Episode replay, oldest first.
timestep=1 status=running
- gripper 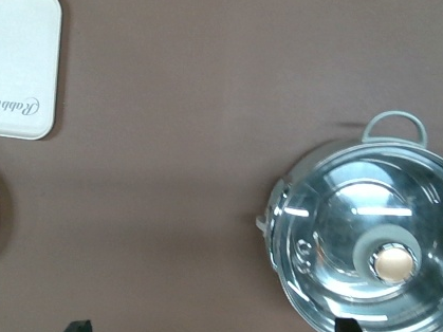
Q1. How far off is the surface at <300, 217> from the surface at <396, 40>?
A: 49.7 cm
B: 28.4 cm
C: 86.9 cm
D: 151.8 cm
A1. B: 28.4 cm

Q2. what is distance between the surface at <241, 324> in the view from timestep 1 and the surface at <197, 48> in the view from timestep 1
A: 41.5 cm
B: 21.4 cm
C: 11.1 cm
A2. A: 41.5 cm

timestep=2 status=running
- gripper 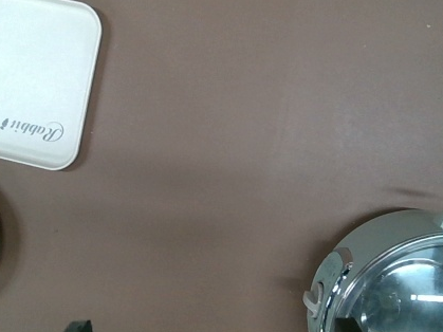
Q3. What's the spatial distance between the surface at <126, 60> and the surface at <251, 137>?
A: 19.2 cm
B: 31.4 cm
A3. A: 19.2 cm

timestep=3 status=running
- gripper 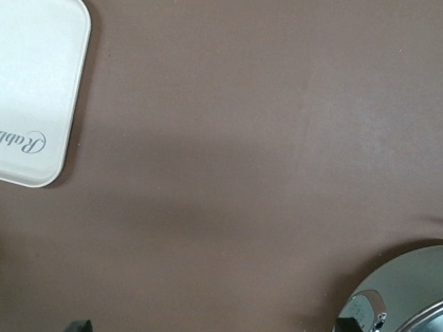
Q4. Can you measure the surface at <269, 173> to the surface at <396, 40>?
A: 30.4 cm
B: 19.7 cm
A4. B: 19.7 cm

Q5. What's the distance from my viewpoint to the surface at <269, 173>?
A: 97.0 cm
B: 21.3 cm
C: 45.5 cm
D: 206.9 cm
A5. C: 45.5 cm

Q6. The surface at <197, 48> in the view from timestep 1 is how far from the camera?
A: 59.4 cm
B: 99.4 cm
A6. A: 59.4 cm

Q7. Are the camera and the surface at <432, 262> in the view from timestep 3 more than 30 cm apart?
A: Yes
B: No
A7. A: Yes

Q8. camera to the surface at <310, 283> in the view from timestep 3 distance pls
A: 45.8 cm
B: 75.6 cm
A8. A: 45.8 cm

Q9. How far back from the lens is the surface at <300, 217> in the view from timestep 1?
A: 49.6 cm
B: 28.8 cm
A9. A: 49.6 cm

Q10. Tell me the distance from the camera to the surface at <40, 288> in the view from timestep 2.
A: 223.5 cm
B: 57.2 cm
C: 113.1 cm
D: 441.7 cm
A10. B: 57.2 cm

